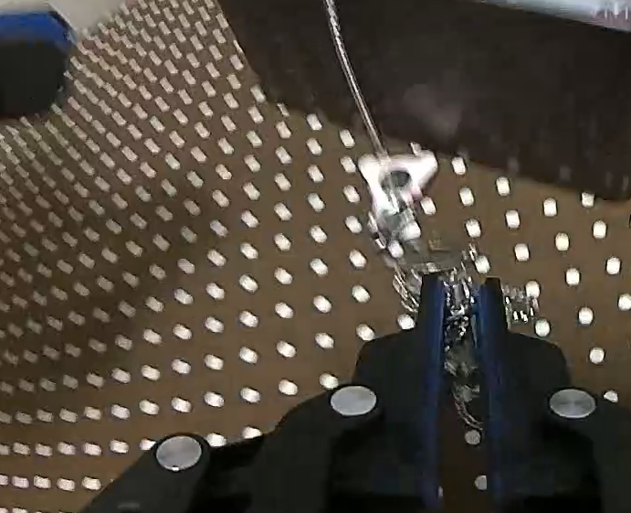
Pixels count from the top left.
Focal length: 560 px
The distance from the camera to the white pendant at (400, 175) is 176 mm.
Measured point to point, the grey metal tin at (504, 98) and the white pendant at (400, 175) are 47 mm apart.
The grey metal tin at (504, 98) has a depth from the camera of 137 mm.
